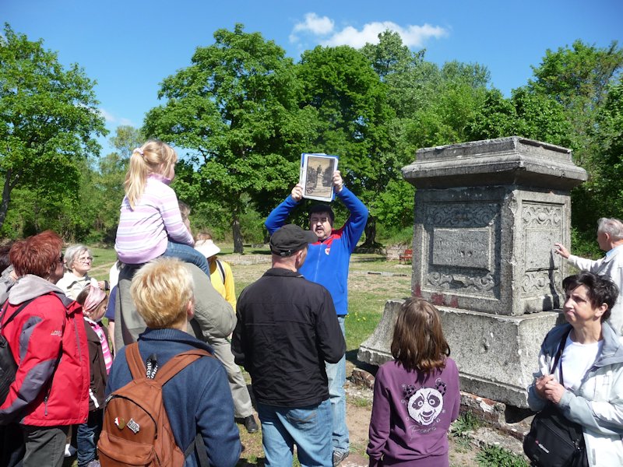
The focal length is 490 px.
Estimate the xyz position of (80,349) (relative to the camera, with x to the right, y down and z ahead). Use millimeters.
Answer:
(-1506, 759, 3229)

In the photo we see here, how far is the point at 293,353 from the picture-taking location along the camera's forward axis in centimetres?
292

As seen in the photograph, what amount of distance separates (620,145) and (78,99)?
28.3 metres

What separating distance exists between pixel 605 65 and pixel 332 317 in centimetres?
3150

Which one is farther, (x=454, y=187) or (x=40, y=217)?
(x=40, y=217)

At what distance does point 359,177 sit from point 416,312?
99.2 feet

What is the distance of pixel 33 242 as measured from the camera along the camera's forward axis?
335cm

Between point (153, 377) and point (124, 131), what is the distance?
58.7m

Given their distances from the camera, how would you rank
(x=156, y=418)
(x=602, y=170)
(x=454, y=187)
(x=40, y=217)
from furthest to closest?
(x=40, y=217) > (x=602, y=170) > (x=454, y=187) > (x=156, y=418)

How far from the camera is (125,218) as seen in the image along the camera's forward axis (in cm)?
313

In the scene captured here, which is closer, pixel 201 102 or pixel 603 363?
pixel 603 363

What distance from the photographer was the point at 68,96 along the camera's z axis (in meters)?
28.6

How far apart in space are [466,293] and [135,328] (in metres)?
3.32

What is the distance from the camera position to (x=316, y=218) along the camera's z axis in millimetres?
4469

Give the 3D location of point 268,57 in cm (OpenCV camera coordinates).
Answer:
(-257, -1049, 2942)

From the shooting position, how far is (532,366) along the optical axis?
4.48m

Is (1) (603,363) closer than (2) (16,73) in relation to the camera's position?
Yes

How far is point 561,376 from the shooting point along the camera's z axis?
278 cm

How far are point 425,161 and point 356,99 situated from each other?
26735 mm

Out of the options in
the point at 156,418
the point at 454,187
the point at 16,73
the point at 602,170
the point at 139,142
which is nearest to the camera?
the point at 156,418

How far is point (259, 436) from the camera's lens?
15.1 feet

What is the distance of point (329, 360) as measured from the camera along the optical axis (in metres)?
2.96

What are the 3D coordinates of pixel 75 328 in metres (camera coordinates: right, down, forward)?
(-1.53, 0.62, 3.21)
